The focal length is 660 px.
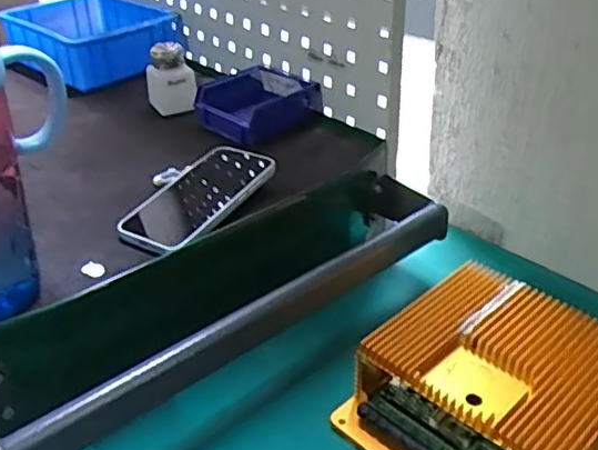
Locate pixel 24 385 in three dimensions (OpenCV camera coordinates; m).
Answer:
(-0.220, 0.128, 0.540)

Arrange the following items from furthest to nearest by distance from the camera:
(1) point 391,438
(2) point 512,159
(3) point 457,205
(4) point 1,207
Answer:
(3) point 457,205, (2) point 512,159, (1) point 391,438, (4) point 1,207

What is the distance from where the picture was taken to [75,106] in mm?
860

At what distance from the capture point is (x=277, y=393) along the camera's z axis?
591 millimetres

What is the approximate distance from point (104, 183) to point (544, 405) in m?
0.453

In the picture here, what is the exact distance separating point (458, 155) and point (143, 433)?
0.446m

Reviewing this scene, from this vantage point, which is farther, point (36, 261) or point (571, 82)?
point (571, 82)

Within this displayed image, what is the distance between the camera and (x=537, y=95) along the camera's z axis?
0.642 m

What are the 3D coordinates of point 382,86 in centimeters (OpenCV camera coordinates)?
(8.7, -14.5, 68.3)

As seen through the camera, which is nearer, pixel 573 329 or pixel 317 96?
pixel 573 329

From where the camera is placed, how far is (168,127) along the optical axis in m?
0.788

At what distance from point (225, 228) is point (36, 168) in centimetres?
23.4

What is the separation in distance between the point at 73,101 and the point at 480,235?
540 millimetres

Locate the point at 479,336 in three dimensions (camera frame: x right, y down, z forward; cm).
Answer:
(14.5, 8.8, 53.7)

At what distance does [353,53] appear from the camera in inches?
27.41

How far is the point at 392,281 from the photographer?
0.709 meters

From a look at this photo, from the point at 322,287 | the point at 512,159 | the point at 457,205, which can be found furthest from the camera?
the point at 457,205

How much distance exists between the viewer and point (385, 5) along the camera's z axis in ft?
2.073

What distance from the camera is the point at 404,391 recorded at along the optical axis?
0.558 metres

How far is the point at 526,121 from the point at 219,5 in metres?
0.416

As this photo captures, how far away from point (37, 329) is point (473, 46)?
489mm

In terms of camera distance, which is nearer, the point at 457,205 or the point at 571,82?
the point at 571,82

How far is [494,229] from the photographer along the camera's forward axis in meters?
0.759
